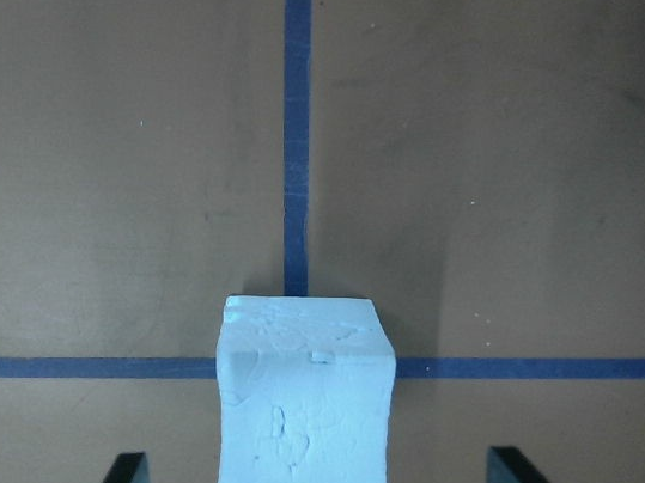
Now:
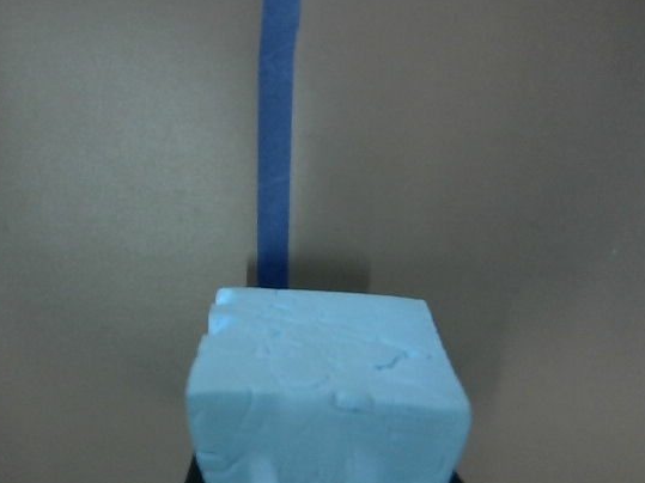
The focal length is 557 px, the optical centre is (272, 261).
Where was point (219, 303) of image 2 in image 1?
moved
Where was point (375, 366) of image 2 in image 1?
moved
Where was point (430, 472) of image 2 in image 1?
moved
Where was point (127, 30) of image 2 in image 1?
out of view
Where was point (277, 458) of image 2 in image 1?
moved
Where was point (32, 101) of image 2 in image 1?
out of view
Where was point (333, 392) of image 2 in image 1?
moved
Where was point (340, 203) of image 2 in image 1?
out of view
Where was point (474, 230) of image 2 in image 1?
out of view
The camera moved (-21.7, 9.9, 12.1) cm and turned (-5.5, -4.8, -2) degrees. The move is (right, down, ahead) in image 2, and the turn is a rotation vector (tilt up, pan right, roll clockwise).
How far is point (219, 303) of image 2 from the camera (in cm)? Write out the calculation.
Same point in image 1: it moved, so can't triangulate
Depth ≈ 15.0 cm
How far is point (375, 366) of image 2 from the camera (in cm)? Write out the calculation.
Same point in image 1: it moved, so can't triangulate
Depth ≈ 12.6 cm
